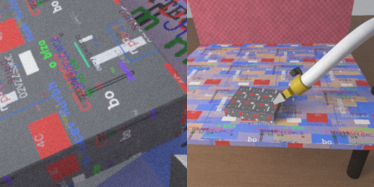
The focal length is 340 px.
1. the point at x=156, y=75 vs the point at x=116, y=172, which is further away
point at x=116, y=172
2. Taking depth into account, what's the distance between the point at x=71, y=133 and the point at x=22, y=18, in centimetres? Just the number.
7.1
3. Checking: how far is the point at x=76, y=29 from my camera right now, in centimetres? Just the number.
16.4
